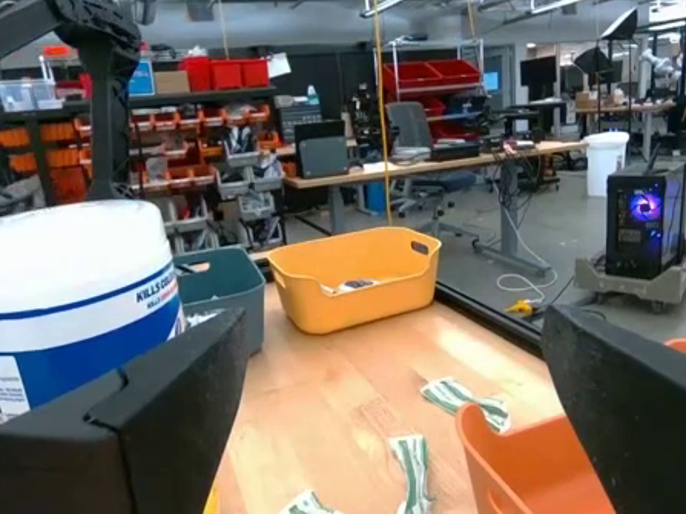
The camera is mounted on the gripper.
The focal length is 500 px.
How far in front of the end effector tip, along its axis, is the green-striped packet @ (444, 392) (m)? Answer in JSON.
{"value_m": 0.269}
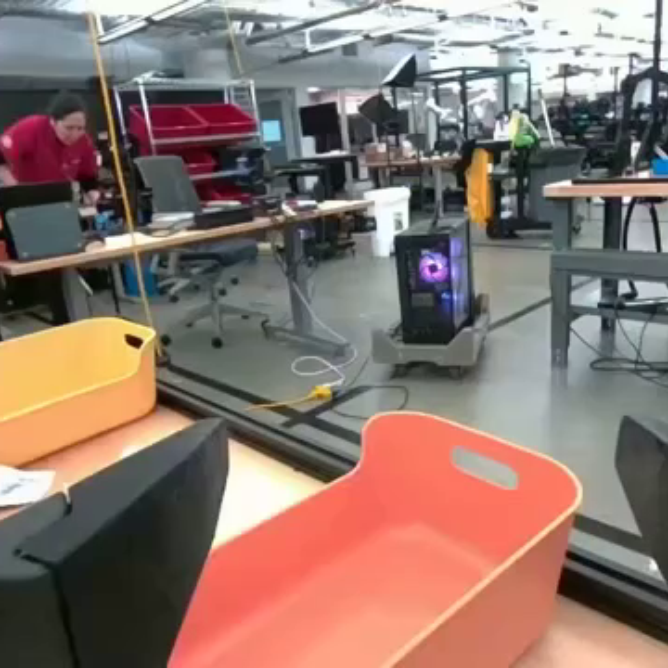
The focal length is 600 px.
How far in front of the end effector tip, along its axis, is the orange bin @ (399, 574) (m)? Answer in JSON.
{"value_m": 0.182}
